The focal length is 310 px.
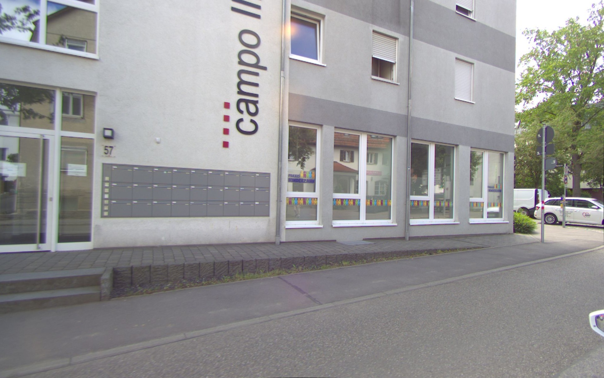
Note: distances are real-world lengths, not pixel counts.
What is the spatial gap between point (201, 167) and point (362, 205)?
4697mm

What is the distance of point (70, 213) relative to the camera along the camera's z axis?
8349 mm

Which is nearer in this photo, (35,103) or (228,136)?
(228,136)

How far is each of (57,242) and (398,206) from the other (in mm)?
8465

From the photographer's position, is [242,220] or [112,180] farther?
[242,220]

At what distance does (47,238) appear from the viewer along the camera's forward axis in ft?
19.0

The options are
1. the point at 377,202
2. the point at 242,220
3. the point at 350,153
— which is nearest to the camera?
the point at 242,220

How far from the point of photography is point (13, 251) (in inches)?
220

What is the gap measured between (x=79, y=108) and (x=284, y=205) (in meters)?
5.99

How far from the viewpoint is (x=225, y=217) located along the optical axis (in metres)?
7.18

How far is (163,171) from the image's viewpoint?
6591 millimetres

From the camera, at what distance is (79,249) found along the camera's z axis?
19.5ft

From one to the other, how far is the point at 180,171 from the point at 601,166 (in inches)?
1195

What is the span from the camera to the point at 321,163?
8349mm

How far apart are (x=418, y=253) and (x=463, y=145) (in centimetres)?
531

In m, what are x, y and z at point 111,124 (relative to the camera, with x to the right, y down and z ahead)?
(-3.80, -1.26, 6.11)

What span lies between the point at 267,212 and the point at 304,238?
1256mm

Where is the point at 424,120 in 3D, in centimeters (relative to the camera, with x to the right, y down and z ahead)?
(395, -224, 1018)

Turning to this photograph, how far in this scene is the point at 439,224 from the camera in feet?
34.3

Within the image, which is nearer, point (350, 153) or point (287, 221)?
point (287, 221)

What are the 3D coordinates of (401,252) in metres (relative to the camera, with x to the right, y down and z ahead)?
(2.38, 1.44, 7.61)

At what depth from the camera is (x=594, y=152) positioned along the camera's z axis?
22713mm

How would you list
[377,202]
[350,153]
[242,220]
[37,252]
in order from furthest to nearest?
[350,153]
[377,202]
[242,220]
[37,252]
